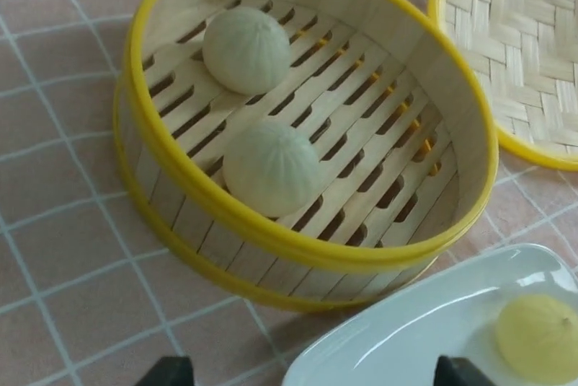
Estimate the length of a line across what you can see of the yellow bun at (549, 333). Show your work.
Real size ≈ 4.8 cm
Opposite edges: (512, 370), (573, 310)
Size in pixels = √((573 − 512)² + (370 − 310)²) = 86 px
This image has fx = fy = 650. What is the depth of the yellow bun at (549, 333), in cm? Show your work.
Distance from the camera = focal length × real size / size in pixels = 650 × 4.8 / 86 = 36.3 cm
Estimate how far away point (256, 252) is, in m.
0.309
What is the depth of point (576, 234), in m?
0.465
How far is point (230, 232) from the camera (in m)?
0.305
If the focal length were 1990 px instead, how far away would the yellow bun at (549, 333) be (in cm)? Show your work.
Distance from the camera = focal length × real size / size in pixels = 1990 × 4.8 / 86 = 111.1 cm
